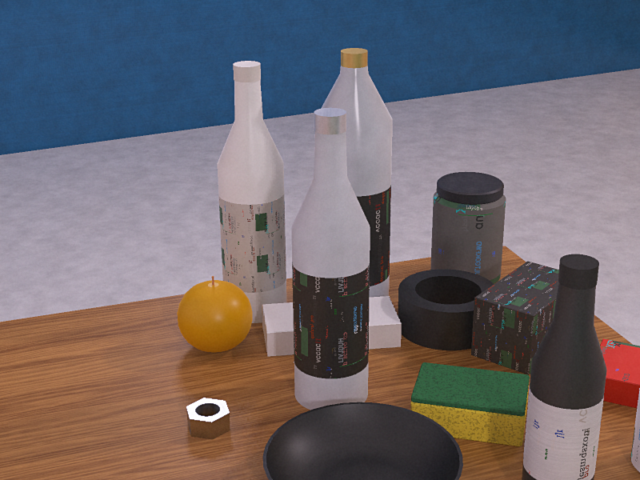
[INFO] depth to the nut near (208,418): 97 centimetres
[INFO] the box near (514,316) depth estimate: 107 centimetres
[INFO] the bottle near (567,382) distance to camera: 80 centimetres
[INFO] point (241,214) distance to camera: 114 centimetres
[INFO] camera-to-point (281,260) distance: 119 centimetres
